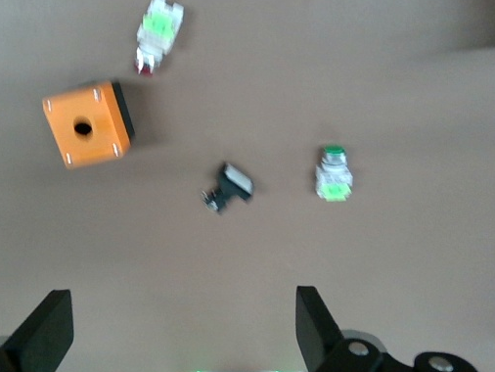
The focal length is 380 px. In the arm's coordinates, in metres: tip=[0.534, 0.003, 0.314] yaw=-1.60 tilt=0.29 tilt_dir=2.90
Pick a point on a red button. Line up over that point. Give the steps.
Red button: at (159, 29)
Going straight down, the gripper lands at: (217, 107)
Offset right in the picture ≈ -0.062 m
Offset up in the picture ≈ 0.093 m
Picture right, in the arm's axes = (cos(yaw), sin(yaw)) = (cos(-1.60), sin(-1.60)) = (-0.029, -1.000)
Picture up, in the arm's axes = (-sin(yaw), cos(yaw)) = (1.000, -0.029)
Move = offset right · picture right + offset up · picture up = -0.062 · (-0.029, -1.000) + 0.093 · (1.000, -0.029) = (0.095, 0.059) m
New position = tip + move = (0.534, 0.003) + (0.095, 0.059) = (0.629, 0.062) m
Length of the move = √(0.095² + 0.059²) = 0.112 m
Lined up before moving (within 0.02 m)? 0.112 ≥ 0.02, so no
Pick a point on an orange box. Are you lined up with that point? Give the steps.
Orange box: at (87, 122)
Going straight down, the gripper lands at: (217, 107)
Offset right in the picture ≈ -0.143 m
Offset up in the picture ≈ -0.002 m
Picture right, in the arm's axes = (cos(yaw), sin(yaw)) = (cos(-1.60), sin(-1.60)) = (-0.029, -1.000)
Picture up, in the arm's axes = (-sin(yaw), cos(yaw)) = (1.000, -0.029)
Move = offset right · picture right + offset up · picture up = -0.143 · (-0.029, -1.000) + (-0.002) · (1.000, -0.029) = (0.002, 0.143) m
New position = tip + move = (0.534, 0.003) + (0.002, 0.143) = (0.536, 0.146) m
Length of the move = √(0.002² + 0.143²) = 0.143 m
Lined up (within 0.02 m)? 0.143 ≥ 0.02, so no
